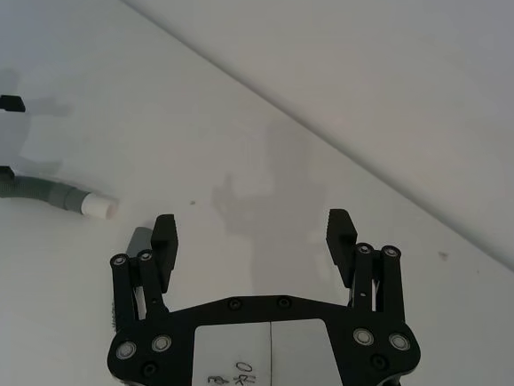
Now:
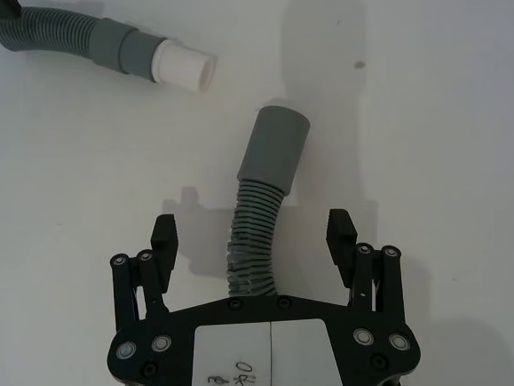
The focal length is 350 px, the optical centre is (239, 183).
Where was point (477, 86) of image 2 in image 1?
[242, 215]
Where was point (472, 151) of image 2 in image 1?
[238, 247]
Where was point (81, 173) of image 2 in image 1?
[36, 265]
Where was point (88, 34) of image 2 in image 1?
[49, 189]
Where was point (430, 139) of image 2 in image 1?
[219, 241]
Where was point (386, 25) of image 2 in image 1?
[203, 185]
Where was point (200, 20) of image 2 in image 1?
[111, 180]
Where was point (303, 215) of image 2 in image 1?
hidden
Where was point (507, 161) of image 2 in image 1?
[253, 251]
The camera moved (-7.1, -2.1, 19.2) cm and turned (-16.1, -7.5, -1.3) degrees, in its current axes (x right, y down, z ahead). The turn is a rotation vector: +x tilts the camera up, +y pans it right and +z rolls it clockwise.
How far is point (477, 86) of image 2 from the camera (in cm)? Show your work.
Same point in image 1: (242, 215)
Lens distortion: small
With the camera's turn undone = (242, 215) rotated by (16.1, 7.5, 1.3) degrees = (289, 116)
Disparity in x = 289 - 477 = -188 px
Pixels from centre = 289 - 239 = 50 px
Depth = (focal length * move right - pixels from centre * move ahead) / disparity = (350 * (-7.1) - 50 * 19.2) / (-188) = (-2485 - 960) / (-188) = -3445 / (-188) = 18.3 cm
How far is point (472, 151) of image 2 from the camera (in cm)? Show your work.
Same point in image 1: (238, 247)
Lens distortion: small
With the camera's turn undone = (238, 247) rotated by (16.1, 7.5, 1.3) degrees = (284, 148)
Disparity in x = 284 - 472 = -188 px
Pixels from centre = 284 - 239 = 45 px
Depth = (focal length * move right - pixels from centre * move ahead) / disparity = (350 * (-7.1) - 45 * 19.2) / (-188) = (-2485 - 864) / (-188) = -3349 / (-188) = 17.8 cm
